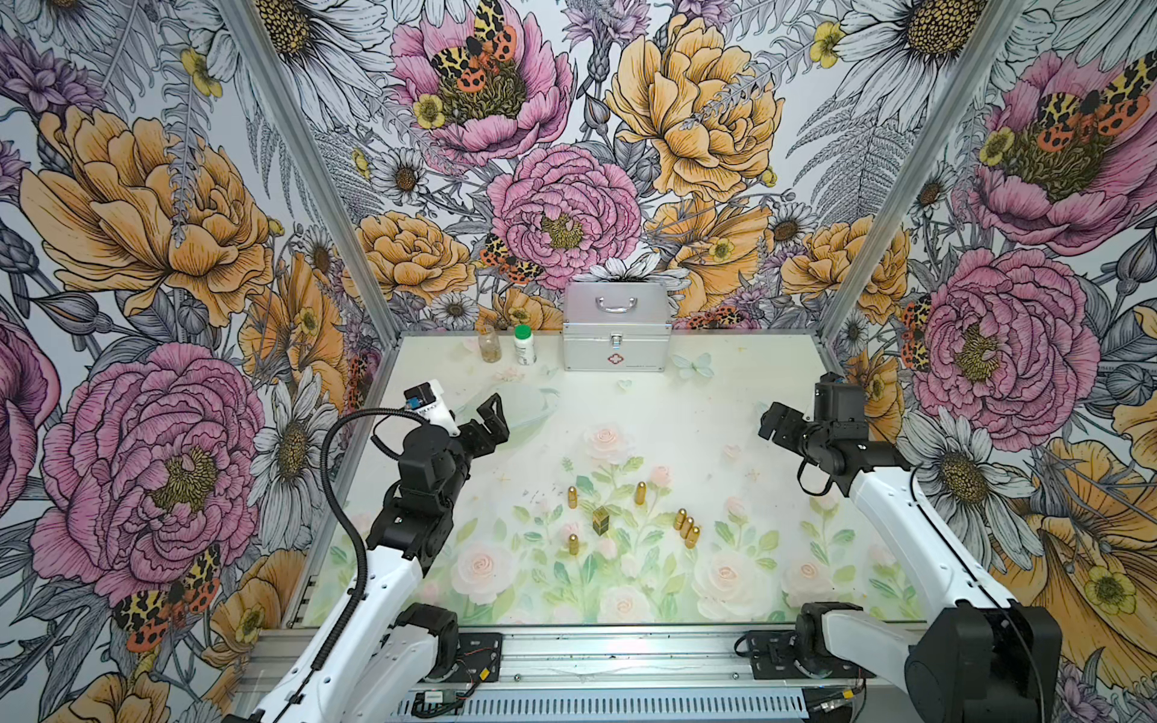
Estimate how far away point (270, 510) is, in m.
0.81
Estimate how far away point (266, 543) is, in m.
0.79
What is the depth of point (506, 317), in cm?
124.0
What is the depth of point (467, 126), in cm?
87.4
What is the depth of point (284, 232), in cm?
84.6
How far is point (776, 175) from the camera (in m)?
0.95
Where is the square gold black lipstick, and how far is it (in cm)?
(599, 517), 84.0 cm
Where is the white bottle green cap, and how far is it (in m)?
(523, 341), 1.118 m
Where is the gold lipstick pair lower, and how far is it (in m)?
(690, 534), 0.847 m
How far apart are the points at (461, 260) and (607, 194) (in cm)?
38.2
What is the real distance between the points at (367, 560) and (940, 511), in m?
1.00
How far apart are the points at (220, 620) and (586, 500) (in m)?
0.61
